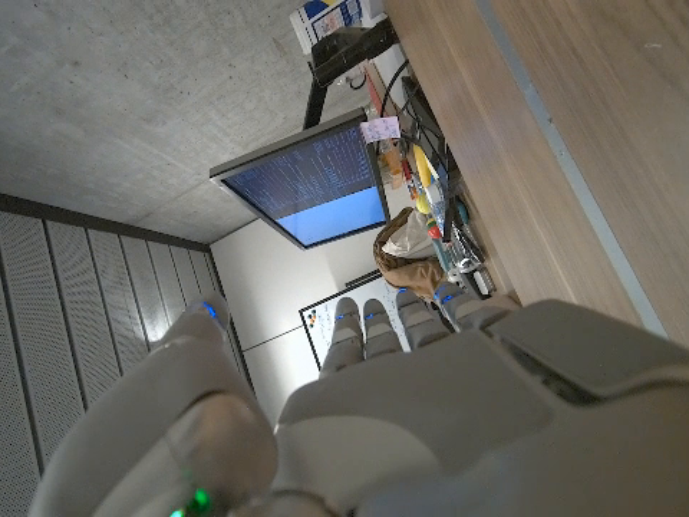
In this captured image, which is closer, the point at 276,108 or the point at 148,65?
the point at 148,65

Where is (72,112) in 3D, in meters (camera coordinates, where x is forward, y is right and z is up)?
(1.110, -0.997, 0.489)

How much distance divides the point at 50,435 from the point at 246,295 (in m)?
1.423

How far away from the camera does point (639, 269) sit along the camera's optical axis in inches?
9.27

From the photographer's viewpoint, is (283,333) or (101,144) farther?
(283,333)

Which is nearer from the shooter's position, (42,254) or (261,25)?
(261,25)

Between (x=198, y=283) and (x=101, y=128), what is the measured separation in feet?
4.015

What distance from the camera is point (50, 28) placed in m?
0.870

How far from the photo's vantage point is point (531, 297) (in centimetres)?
45.2

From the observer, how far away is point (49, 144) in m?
1.172

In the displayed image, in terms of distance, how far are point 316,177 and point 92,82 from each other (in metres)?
0.899

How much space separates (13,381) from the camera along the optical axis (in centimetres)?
105.5

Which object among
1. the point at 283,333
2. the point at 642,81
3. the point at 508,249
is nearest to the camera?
the point at 642,81

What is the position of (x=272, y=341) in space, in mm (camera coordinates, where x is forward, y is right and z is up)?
(2371, -563, -583)

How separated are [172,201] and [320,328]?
3.806 ft

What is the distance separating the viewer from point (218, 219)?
2.241m

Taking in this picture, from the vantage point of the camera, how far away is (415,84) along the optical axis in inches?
29.03

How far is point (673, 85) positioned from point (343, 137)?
0.575m

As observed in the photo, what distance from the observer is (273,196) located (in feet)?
2.775

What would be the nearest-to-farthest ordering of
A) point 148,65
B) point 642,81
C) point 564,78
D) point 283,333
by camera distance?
point 642,81, point 564,78, point 148,65, point 283,333

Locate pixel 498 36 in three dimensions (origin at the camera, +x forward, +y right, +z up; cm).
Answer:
(29.0, 12.9, 17.2)

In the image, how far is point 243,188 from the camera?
2.551ft

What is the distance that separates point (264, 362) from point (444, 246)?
1.778 meters
